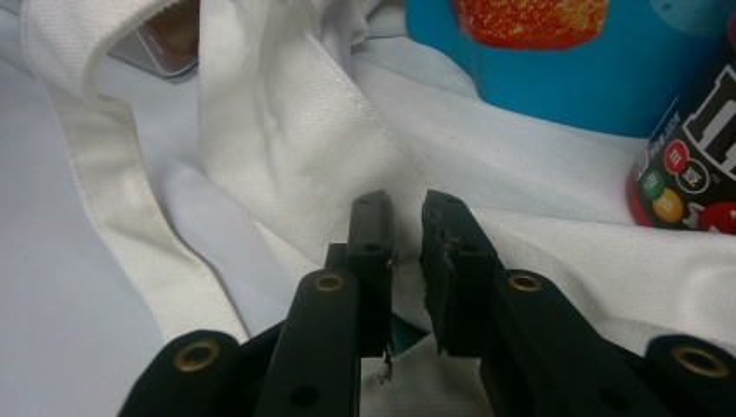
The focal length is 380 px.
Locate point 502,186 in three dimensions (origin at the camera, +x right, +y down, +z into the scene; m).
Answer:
(0.051, -0.008, 0.143)

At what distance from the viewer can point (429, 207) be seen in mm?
90

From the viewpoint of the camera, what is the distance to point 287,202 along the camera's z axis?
0.109 meters

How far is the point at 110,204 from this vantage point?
13.1 cm

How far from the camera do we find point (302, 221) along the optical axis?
3.90 inches

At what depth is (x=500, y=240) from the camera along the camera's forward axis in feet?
0.323

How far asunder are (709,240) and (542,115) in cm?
7.7

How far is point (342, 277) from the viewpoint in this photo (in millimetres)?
72

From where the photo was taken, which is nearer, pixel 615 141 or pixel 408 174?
pixel 408 174

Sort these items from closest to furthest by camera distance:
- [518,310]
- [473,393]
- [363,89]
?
[518,310]
[473,393]
[363,89]

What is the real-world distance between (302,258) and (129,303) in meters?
0.065

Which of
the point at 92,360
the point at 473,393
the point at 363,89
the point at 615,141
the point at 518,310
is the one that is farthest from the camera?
the point at 363,89

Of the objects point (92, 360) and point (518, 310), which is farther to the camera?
point (92, 360)

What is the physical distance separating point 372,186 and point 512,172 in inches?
2.93

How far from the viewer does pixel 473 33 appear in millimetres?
156

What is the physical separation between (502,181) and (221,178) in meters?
0.101

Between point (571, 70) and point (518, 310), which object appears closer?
point (518, 310)

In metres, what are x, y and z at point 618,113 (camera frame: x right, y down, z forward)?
(0.095, -0.036, 0.142)

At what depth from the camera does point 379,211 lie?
0.291ft

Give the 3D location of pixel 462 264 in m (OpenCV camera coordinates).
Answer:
(0.018, 0.011, 0.071)

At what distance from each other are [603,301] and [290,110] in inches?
3.74

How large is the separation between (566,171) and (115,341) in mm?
173

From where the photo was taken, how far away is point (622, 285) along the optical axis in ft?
0.299
